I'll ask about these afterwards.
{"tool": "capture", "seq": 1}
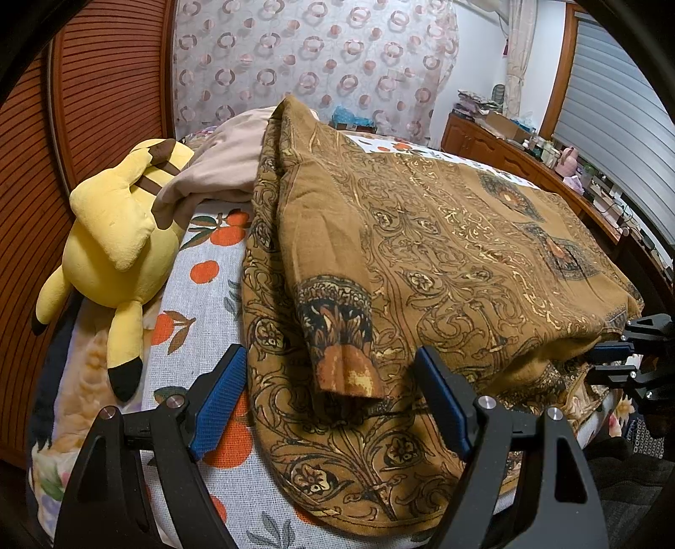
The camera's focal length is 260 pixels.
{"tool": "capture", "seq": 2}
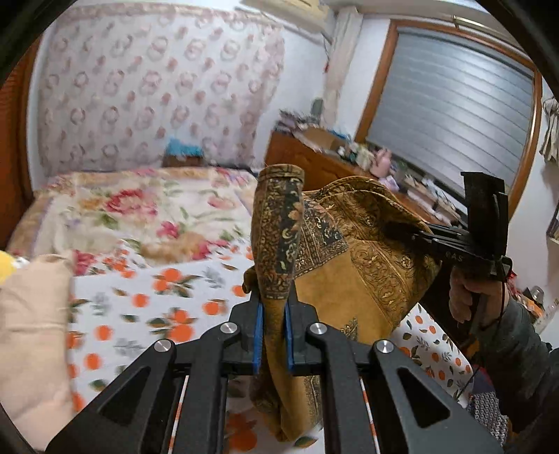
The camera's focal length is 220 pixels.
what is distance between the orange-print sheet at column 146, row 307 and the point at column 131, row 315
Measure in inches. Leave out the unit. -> 1.0
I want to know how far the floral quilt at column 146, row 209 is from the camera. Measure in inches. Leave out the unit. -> 31.6
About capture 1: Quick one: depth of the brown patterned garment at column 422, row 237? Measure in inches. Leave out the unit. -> 7.4
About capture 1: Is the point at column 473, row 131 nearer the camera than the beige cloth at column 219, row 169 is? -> Nope.
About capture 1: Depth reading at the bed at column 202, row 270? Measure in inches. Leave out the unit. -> 6.1
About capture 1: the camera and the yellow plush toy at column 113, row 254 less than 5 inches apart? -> Nope.
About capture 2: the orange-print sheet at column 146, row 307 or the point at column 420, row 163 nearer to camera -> orange-print sheet at column 146, row 307
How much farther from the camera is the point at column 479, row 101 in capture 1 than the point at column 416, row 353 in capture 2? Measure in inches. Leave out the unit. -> 47.4
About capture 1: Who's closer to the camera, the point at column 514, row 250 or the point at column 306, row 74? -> point at column 514, row 250
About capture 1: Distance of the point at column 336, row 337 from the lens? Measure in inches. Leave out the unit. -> 3.6
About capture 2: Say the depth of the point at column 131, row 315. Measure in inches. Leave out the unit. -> 8.0
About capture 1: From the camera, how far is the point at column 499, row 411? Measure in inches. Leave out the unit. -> 2.5
